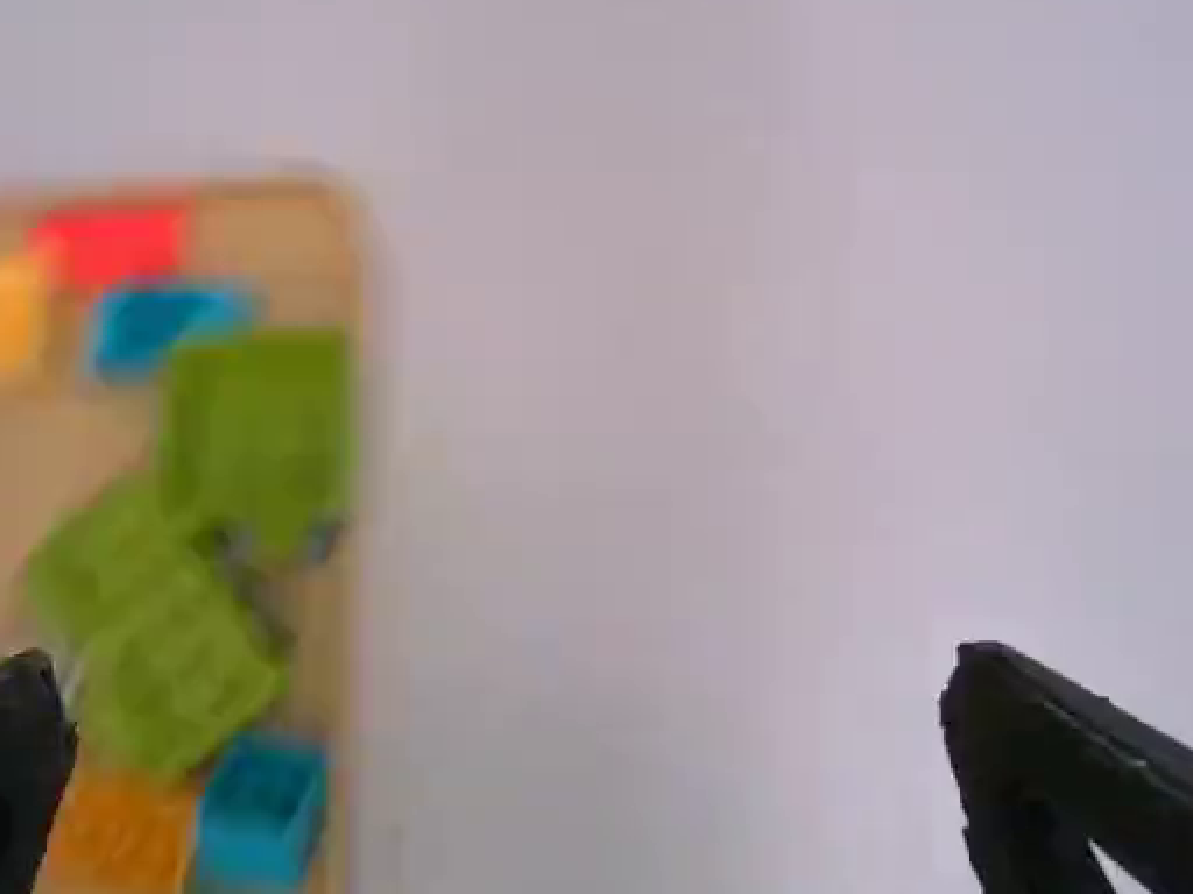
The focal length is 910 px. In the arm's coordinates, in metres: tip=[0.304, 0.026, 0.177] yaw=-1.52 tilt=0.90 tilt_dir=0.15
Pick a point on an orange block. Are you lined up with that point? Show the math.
Orange block: at (117, 834)
Where the gripper would land, going straight down: (598, 760)
Gap right in the image ≈ -0.145 m
Gap up in the image ≈ -0.021 m
Image right, in the arm's axes = (cos(yaw), sin(yaw)) = (cos(-1.52), sin(-1.52)) = (0.051, -0.999)
Image up, in the arm's axes = (-sin(yaw), cos(yaw)) = (0.999, 0.051)
Move = gap right × image right + gap up × image up = -0.145 × (0.051, -0.999) + (-0.021) × (0.999, 0.051) = (-0.028, 0.144) m
Goal = tip + move = (0.304, 0.026) + (-0.028, 0.144) = (0.276, 0.170) m
Length of the move = √((-0.028)² + 0.144²) = 0.147 m
Lined up (within 0.02 m)? 0.147 ≥ 0.02, so no
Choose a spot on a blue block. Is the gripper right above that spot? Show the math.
Blue block: at (264, 816)
Where the gripper would land, going straight down: (598, 760)
Gap right in the image ≈ -0.100 m
Gap up in the image ≈ -0.015 m
Image right, in the arm's axes = (cos(yaw), sin(yaw)) = (cos(-1.52), sin(-1.52)) = (0.051, -0.999)
Image up, in the arm's axes = (-sin(yaw), cos(yaw)) = (0.999, 0.051)
Move = gap right × image right + gap up × image up = -0.100 × (0.051, -0.999) + (-0.015) × (0.999, 0.051) = (-0.020, 0.099) m
Goal = tip + move = (0.304, 0.026) + (-0.020, 0.099) = (0.284, 0.125) m
Length of the move = √((-0.020)² + 0.099²) = 0.101 m
Lined up (within 0.02 m)? 0.101 ≥ 0.02, so no
